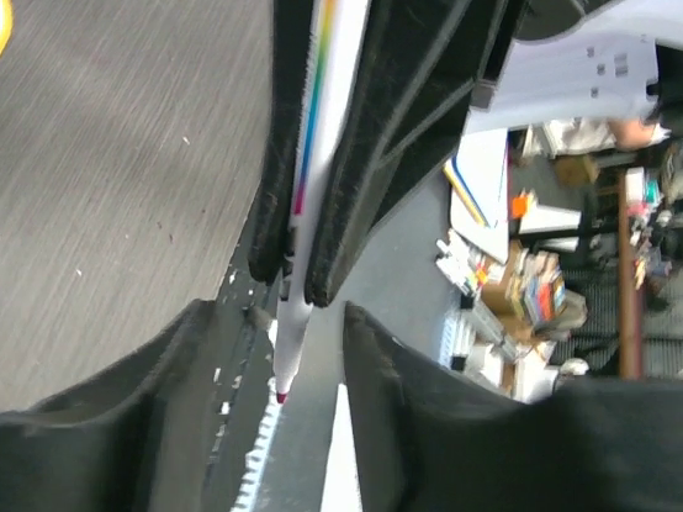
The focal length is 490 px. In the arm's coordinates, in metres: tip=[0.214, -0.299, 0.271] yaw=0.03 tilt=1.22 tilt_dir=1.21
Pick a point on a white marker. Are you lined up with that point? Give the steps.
White marker: pixel (321, 137)
Going straight down, the gripper lands at: (6, 321)
Error right in the image ≈ -0.024 m, after correcting for the viewing angle (in raw pixels, the point is right of the landing spot)
Error up in the image ≈ 0.038 m
Image right, in the arm's axes = (cos(yaw), sin(yaw)) = (cos(0.03), sin(0.03)) = (1.000, 0.030)
Image up, in the arm's axes = (-sin(yaw), cos(yaw)) = (-0.030, 1.000)
Move = error right · image right + error up · image up = -0.024 · (1.000, 0.030) + 0.038 · (-0.030, 1.000) = (-0.025, 0.037) m
Goal = tip + move = (0.214, -0.299) + (-0.025, 0.037) = (0.189, -0.262) m
Length of the move = √((-0.025)² + 0.037²) = 0.045 m
Lined up (within 0.02 m)? 0.045 ≥ 0.02, so no
